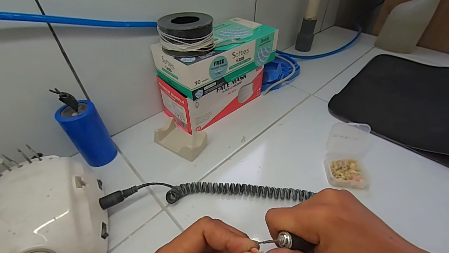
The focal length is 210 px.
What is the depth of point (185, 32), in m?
0.31
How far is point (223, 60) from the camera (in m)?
0.37
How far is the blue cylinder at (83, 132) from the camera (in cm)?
32.2
